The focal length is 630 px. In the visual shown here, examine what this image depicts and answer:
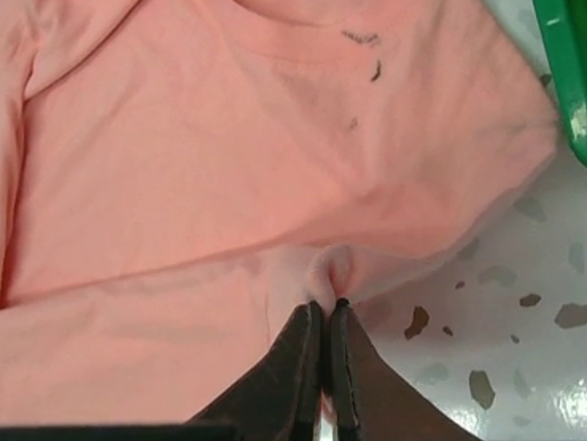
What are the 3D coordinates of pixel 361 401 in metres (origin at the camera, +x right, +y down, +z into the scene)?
(0.009, 0.025, 0.085)

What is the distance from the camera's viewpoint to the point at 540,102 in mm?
288

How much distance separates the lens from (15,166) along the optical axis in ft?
1.542

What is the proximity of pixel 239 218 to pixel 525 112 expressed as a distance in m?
0.176

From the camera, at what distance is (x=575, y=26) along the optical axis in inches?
9.31

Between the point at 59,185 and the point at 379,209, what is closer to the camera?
the point at 379,209

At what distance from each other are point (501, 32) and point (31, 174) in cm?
34.3

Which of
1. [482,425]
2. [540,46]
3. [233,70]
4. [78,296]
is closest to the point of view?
[540,46]

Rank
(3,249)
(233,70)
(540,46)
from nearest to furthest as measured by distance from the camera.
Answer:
1. (540,46)
2. (233,70)
3. (3,249)

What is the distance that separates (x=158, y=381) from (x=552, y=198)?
0.880 ft

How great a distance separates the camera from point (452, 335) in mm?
321

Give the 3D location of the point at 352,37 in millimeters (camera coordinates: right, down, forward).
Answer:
(32, -99, 340)

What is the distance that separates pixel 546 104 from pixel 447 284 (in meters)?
0.101

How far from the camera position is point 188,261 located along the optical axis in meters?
0.403

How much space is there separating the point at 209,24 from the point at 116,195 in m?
0.129

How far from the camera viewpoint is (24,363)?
1.516ft

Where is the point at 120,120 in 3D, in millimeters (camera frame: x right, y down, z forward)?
(-114, -66, 424)

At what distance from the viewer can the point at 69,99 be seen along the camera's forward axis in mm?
446

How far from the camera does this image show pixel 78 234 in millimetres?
449

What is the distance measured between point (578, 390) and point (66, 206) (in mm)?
352

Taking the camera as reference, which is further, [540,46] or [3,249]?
[3,249]

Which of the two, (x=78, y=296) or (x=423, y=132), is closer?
(x=423, y=132)

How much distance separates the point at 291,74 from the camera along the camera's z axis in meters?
0.359
